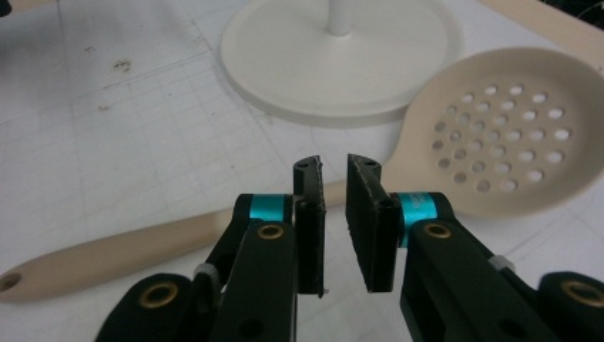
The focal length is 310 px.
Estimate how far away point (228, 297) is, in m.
0.052
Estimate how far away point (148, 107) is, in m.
0.245
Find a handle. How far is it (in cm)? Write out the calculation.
Position in the image: (84, 265)
Opposite edges: (110, 237), (121, 275)
Span in pixels = sqrt((121 - 110)^2 + (275 - 237)^2) = 40 px
Actual span: about 2.1 cm
Distance from the camera = focal length * actual span / span in pixels = 310 * 2.1 / 40 = 16.3 cm
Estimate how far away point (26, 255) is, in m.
0.178
